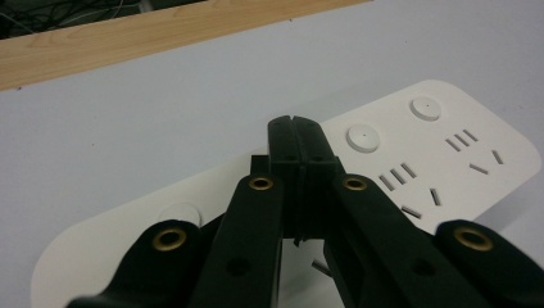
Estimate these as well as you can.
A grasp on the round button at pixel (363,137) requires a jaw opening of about 1.5 centimeters.
